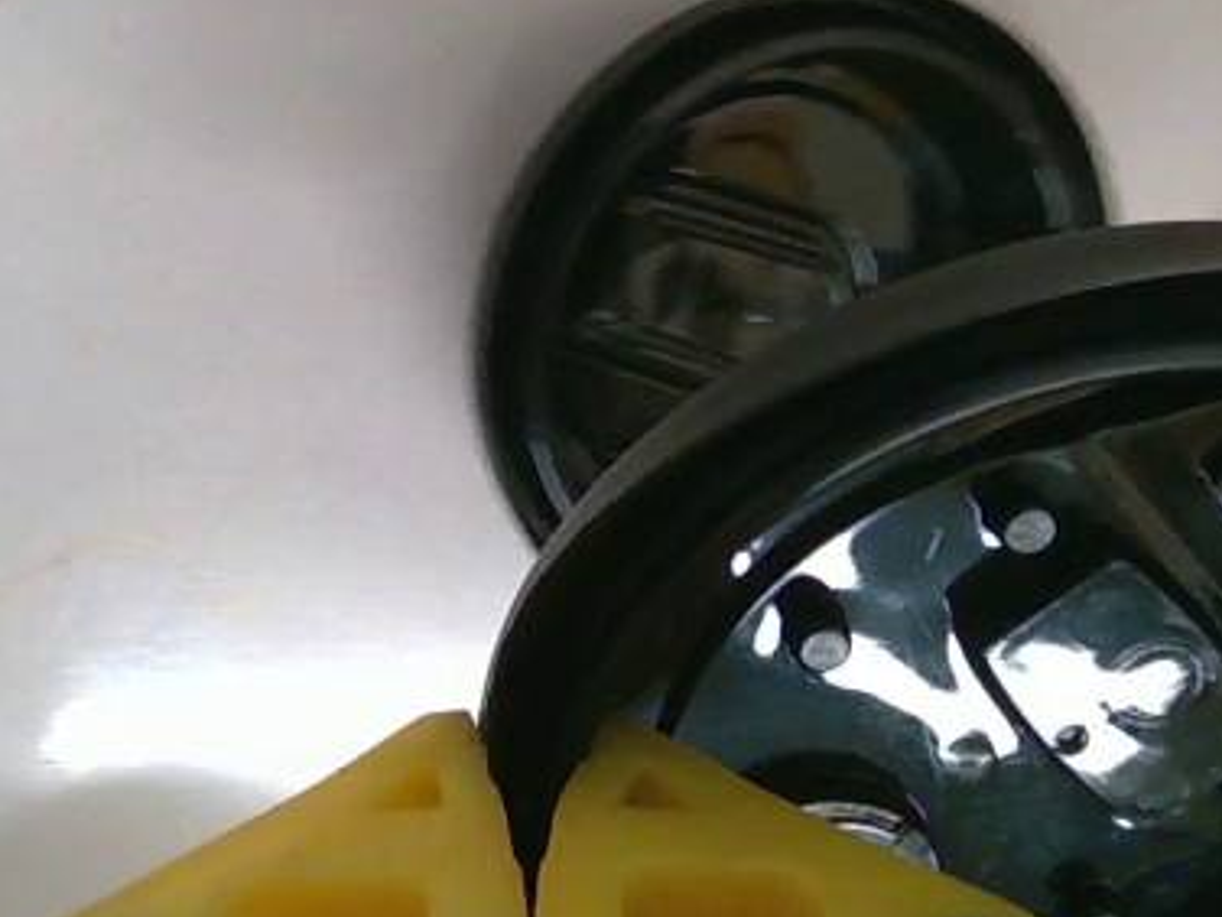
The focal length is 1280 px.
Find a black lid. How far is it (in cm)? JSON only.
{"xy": [807, 144], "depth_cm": 16.7}
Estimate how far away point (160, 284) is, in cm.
16.7
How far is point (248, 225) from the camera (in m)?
0.167
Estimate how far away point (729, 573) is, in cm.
8.5
